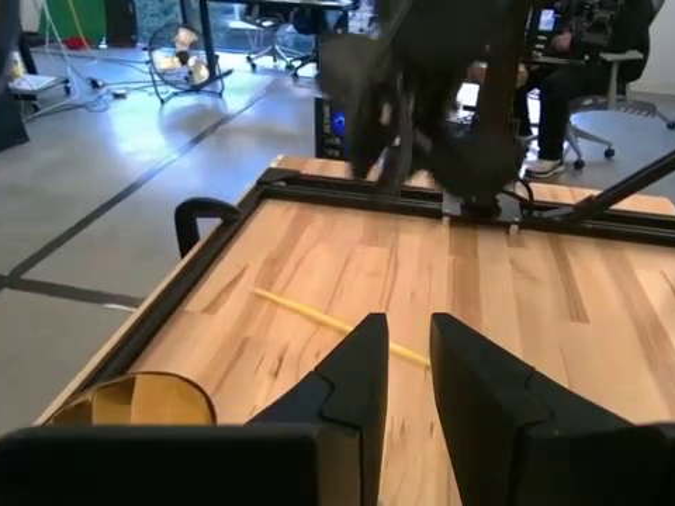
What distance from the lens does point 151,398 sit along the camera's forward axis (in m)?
0.264

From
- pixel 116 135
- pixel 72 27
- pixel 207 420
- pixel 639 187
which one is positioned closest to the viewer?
pixel 207 420

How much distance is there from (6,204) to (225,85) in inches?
95.76

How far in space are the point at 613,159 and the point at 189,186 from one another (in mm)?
2836

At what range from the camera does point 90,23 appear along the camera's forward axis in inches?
179.03

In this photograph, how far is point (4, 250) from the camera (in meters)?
2.143

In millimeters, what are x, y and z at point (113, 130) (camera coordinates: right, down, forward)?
(-1618, -891, 3412)

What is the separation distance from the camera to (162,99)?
3.996 m

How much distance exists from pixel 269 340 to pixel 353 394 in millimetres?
454

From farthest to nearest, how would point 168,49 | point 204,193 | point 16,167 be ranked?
1. point 168,49
2. point 16,167
3. point 204,193

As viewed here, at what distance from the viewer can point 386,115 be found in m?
0.291

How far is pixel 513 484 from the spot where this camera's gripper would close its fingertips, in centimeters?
5.1

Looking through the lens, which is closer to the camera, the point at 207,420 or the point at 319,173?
the point at 207,420

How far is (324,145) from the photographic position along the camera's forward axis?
8.520ft

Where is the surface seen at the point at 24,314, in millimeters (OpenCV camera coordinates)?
(-1176, 231, 1789)

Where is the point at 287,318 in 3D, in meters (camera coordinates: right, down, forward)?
(-0.057, 0.077, 0.538)

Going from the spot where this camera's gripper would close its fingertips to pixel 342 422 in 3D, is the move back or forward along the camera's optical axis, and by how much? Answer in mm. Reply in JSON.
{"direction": "back", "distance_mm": 50}

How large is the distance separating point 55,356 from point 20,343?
0.160 m

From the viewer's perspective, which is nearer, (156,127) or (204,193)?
(204,193)

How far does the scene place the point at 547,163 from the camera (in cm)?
288.9

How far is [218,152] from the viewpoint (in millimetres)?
3114

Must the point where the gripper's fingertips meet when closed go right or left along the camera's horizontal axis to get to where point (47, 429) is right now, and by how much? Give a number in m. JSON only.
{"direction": "left", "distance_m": 0.041}

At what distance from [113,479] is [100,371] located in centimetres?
47.6

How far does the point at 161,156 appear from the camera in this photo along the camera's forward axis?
303.3cm

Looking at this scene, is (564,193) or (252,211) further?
(564,193)

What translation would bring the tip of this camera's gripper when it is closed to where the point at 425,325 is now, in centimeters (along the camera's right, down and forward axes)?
(8.5, 6.5, 42.0)

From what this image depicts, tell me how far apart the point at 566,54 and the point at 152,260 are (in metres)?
2.081
